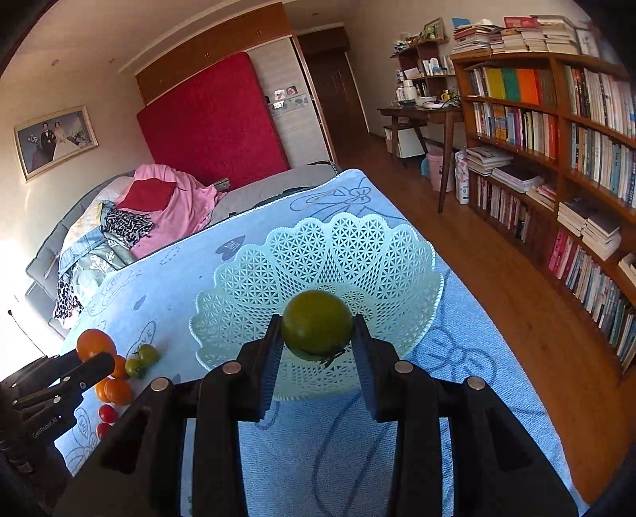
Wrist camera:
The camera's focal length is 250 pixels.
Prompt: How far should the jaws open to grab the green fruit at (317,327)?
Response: Roughly 3.3 centimetres

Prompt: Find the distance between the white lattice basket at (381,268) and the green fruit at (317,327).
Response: Roughly 15.6 centimetres

